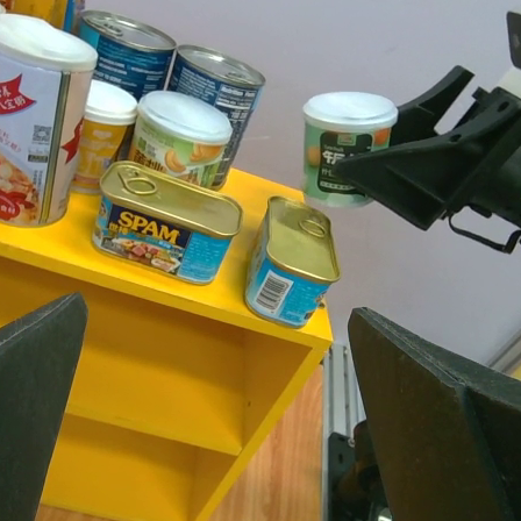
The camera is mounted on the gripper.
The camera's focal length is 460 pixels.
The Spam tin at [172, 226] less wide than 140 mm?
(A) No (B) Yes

B

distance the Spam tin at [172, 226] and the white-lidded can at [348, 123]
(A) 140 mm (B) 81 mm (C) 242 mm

A

